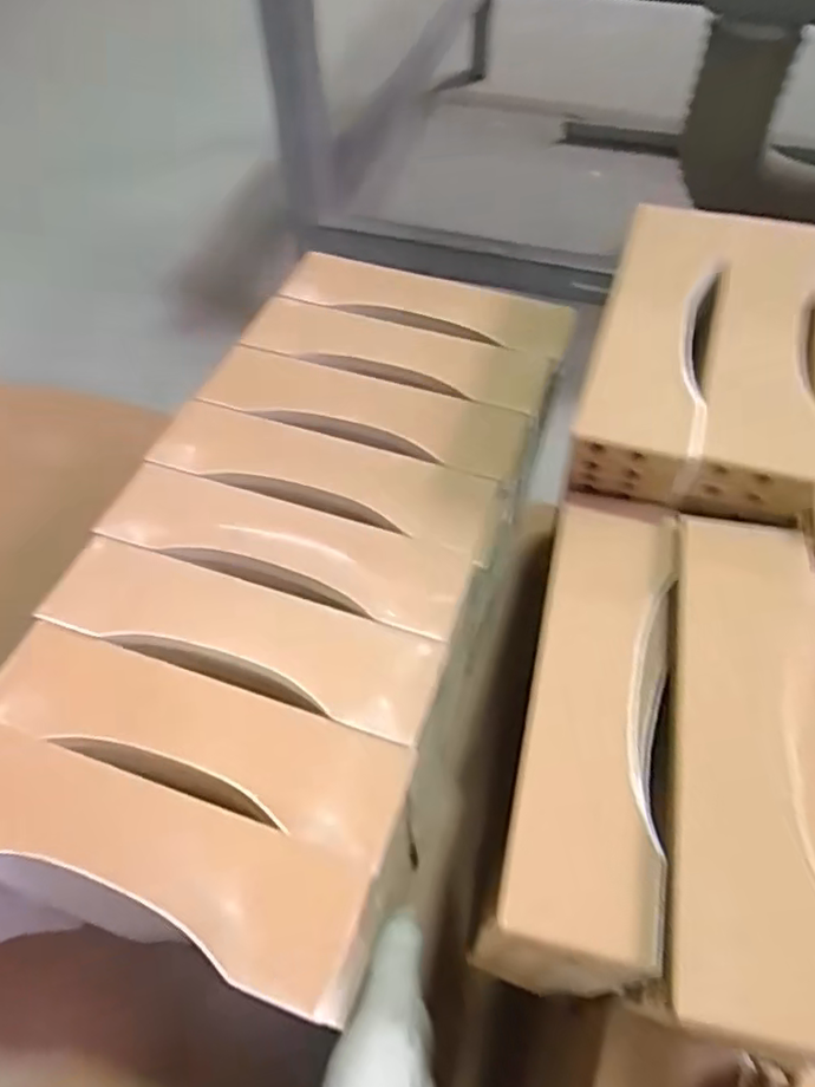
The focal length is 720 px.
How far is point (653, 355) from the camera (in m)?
0.365
